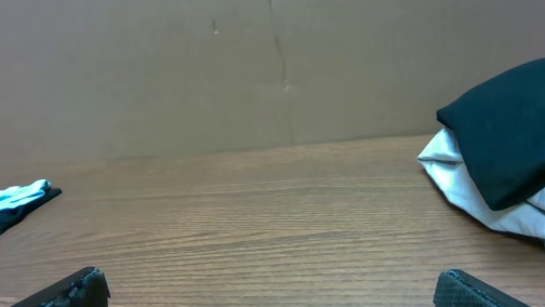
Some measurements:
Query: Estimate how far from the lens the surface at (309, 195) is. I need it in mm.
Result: 484 mm.
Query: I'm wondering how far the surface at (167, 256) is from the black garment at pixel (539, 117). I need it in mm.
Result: 402 mm.
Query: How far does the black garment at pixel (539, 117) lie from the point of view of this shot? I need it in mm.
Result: 294 mm.
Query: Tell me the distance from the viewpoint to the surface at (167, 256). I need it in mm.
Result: 417 mm.
